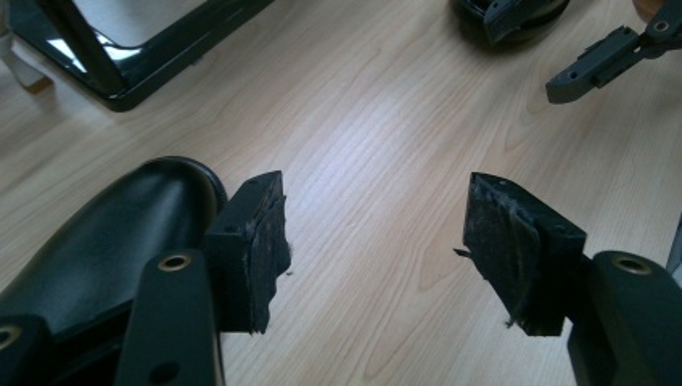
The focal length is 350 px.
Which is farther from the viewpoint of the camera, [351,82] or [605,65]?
[351,82]

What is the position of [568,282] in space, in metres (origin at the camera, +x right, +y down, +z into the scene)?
(0.048, 0.019, 0.072)

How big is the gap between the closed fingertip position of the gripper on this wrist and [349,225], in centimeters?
10.8

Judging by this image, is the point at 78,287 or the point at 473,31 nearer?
the point at 78,287

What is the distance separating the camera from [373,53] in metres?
0.286

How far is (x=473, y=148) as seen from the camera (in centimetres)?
25.6

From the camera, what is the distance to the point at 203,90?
0.252m

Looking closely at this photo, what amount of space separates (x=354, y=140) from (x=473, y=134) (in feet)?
0.301

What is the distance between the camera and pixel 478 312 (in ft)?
0.672

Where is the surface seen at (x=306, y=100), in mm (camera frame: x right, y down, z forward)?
(-24, -68, 258)

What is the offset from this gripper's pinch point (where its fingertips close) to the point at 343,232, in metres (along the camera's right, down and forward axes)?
(-0.008, 0.018, 0.105)

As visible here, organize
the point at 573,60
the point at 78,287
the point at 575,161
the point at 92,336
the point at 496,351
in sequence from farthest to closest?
the point at 573,60 > the point at 575,161 > the point at 496,351 > the point at 78,287 > the point at 92,336

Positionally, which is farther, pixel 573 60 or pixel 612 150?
pixel 573 60

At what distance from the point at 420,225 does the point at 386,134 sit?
0.236ft

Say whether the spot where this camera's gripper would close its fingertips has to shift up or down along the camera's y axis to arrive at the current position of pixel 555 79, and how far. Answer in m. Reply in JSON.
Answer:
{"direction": "up", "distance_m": 0.062}

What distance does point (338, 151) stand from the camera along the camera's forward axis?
24.2cm

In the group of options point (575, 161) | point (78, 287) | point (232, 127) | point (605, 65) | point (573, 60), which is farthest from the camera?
point (573, 60)

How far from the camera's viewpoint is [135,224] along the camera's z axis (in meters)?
0.155

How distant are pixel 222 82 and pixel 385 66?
0.127m

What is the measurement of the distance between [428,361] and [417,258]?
58 mm

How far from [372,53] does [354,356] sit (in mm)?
226

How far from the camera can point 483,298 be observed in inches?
8.22

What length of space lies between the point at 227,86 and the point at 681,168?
35.5 cm

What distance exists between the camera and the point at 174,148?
0.754ft

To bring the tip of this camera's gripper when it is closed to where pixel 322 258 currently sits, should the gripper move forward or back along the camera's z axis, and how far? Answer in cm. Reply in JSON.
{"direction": "forward", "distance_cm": 9.7}

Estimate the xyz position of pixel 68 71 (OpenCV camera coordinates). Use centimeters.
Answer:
(-18.6, -8.3, 23.6)

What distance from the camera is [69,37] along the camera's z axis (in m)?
0.192
